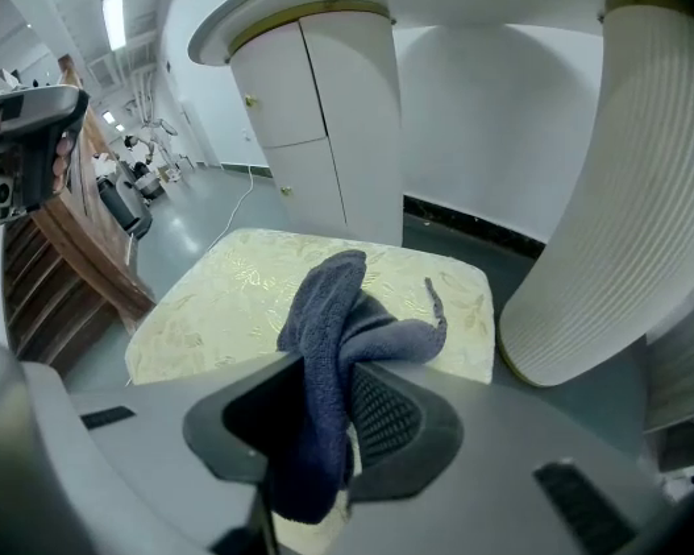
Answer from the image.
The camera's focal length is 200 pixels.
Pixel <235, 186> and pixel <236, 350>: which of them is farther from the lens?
That would be pixel <235, 186>.
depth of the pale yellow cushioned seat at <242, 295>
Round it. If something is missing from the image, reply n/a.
It's 0.18 metres away.
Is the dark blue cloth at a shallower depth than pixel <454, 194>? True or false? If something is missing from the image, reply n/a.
true
